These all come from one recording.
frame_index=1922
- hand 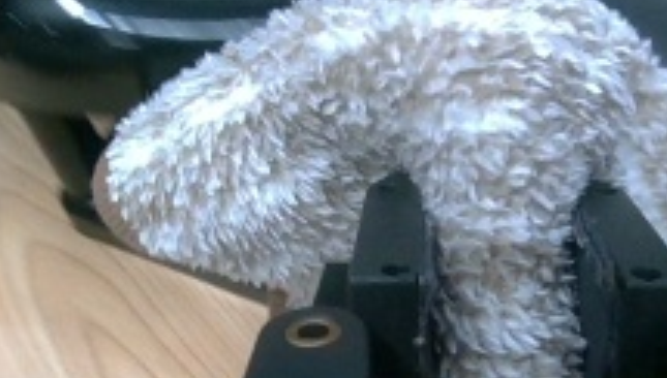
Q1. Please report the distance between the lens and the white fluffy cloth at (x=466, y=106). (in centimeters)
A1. 9.3

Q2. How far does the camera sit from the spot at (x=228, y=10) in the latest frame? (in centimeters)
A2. 13.7

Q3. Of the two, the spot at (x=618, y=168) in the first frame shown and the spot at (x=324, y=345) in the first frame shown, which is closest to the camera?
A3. spot at (x=324, y=345) in the first frame shown

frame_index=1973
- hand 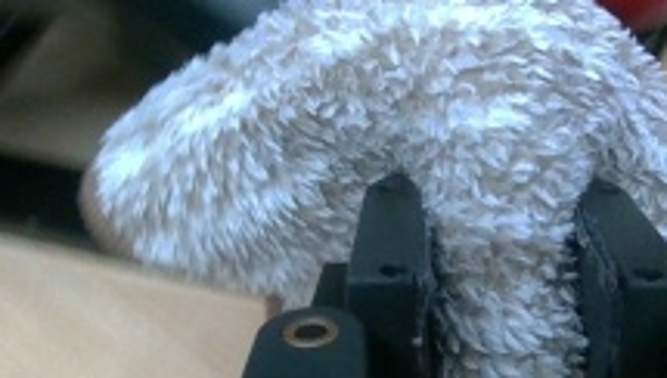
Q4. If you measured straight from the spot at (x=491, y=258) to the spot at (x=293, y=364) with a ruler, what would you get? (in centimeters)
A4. 3.6

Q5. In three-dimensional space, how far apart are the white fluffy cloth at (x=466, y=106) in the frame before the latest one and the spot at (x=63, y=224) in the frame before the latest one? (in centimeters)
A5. 18.6

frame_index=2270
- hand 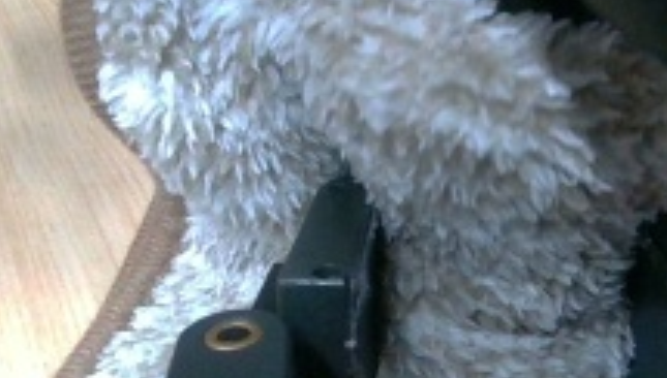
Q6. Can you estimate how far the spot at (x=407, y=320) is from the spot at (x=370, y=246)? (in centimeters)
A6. 1.2

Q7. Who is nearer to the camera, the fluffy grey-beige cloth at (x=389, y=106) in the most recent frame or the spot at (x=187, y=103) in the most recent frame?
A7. fluffy grey-beige cloth at (x=389, y=106) in the most recent frame

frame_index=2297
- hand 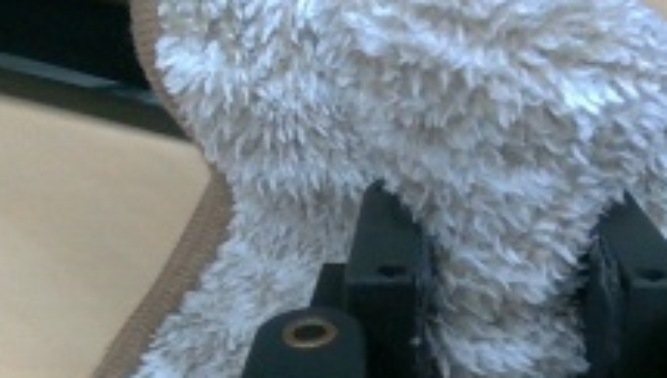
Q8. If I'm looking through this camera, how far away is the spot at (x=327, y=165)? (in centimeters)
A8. 10.8

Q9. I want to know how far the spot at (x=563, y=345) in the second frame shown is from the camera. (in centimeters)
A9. 8.6

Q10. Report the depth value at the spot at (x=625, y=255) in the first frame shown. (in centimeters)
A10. 7.7

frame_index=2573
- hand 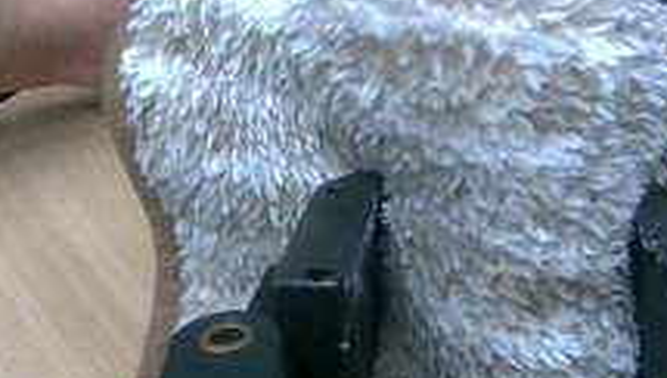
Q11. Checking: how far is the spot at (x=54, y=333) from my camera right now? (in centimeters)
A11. 28.8

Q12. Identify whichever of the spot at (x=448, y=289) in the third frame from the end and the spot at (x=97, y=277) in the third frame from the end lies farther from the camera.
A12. spot at (x=97, y=277) in the third frame from the end

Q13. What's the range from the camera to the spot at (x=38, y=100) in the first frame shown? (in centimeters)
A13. 15.8

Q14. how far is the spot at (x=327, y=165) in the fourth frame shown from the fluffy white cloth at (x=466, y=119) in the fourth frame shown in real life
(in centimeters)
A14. 2.5

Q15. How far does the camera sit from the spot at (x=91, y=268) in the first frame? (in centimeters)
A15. 23.0

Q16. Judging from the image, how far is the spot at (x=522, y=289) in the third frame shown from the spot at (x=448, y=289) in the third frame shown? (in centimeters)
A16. 0.9

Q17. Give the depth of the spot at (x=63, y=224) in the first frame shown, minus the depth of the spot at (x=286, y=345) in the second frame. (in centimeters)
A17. 17.2

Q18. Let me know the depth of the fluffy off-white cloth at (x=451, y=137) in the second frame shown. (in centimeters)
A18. 9.6

